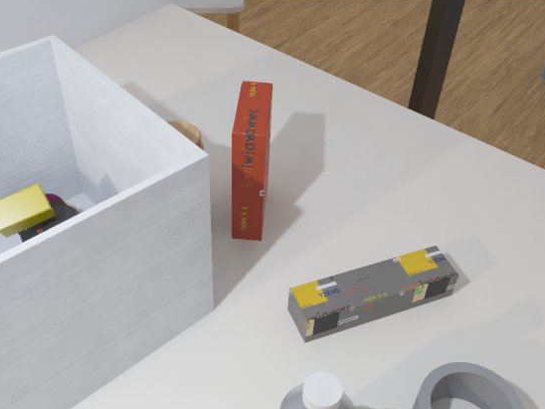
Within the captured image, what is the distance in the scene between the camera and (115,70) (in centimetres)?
104.5

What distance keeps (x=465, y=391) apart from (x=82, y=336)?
0.369 meters

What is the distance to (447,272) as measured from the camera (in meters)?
0.713

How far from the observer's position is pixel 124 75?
1.036 m

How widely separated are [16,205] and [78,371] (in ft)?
0.598

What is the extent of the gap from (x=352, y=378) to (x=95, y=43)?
74.0 centimetres

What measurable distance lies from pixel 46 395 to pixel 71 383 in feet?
0.080

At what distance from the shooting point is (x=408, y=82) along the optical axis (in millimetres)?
2747

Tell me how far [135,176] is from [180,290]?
13.1 centimetres

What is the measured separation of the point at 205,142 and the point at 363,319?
14.34 inches

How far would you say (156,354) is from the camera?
0.666m

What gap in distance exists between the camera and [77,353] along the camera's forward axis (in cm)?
58.0

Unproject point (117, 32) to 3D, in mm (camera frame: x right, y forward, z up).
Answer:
(-269, 1132, 300)

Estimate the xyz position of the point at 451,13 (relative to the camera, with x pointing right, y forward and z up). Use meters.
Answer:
(0.536, 1.925, 0.574)

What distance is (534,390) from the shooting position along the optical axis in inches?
25.70

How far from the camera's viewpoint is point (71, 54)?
0.663 m

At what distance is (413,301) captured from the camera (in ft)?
2.335

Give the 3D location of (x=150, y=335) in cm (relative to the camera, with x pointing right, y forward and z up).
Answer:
(-12.1, 64.8, -13.1)
